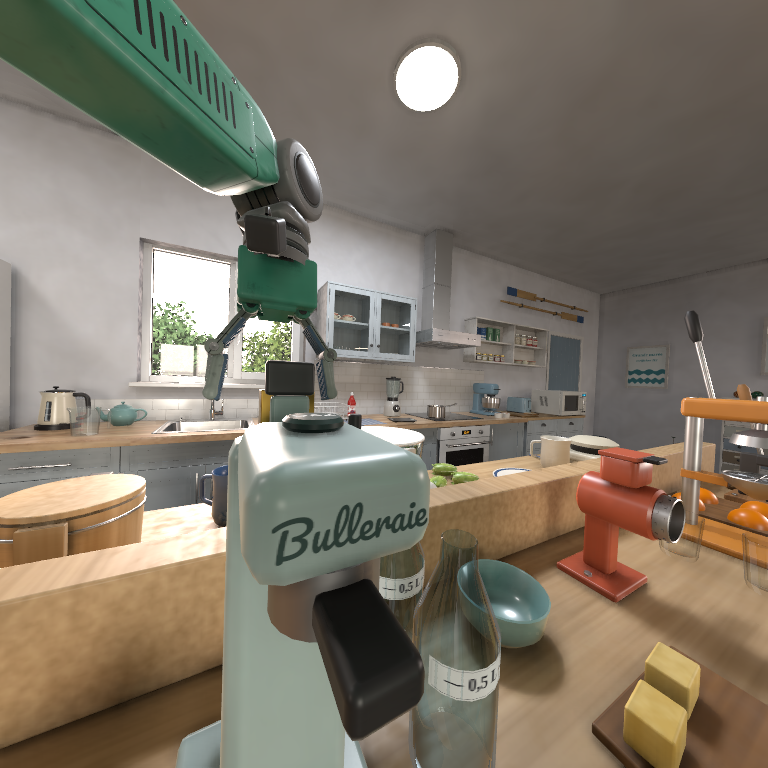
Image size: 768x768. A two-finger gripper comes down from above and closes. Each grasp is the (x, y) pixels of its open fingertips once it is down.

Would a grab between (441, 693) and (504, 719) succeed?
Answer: No

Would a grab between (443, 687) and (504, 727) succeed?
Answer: No

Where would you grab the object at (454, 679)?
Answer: [[420, 700], [512, 696]]

